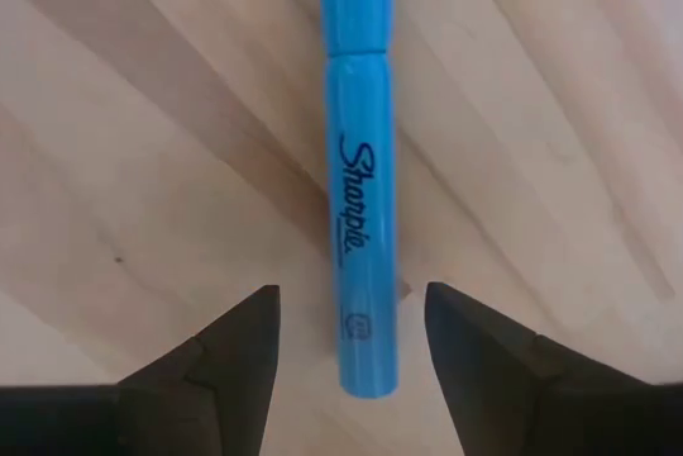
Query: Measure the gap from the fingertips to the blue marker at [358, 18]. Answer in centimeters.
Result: 6.8
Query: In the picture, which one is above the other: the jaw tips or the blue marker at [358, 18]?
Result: the blue marker at [358, 18]
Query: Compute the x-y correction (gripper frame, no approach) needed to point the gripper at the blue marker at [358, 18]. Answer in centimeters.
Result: left by 0.2 / up by 6.8
